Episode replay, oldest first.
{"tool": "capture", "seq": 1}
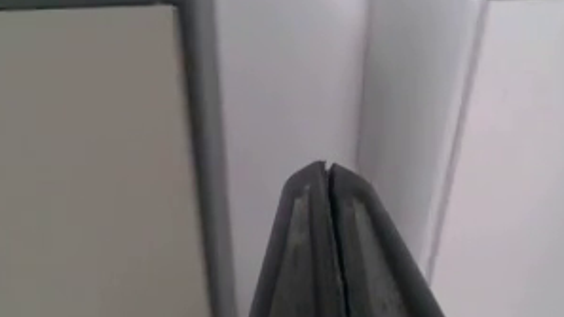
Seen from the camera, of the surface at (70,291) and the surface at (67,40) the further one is the surface at (70,291).
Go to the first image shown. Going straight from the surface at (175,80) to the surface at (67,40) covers 73 mm.
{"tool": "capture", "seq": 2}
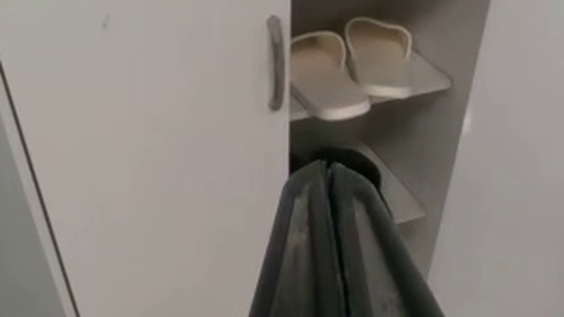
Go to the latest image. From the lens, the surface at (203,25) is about 566 mm away.
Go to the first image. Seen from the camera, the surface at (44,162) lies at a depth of 454 mm.
